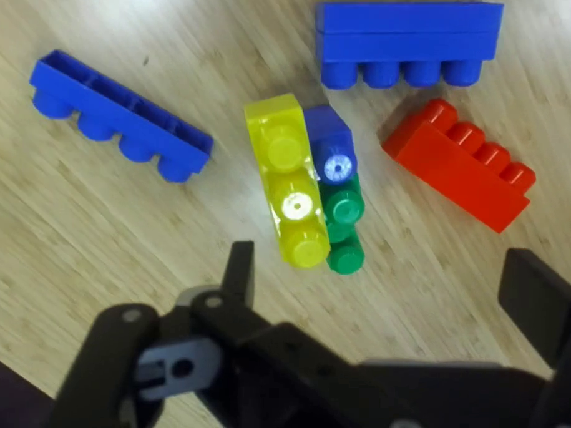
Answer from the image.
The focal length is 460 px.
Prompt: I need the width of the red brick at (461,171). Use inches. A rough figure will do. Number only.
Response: 2

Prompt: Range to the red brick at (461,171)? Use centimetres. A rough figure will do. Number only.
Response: 37

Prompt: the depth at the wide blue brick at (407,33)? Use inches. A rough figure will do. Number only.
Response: 12

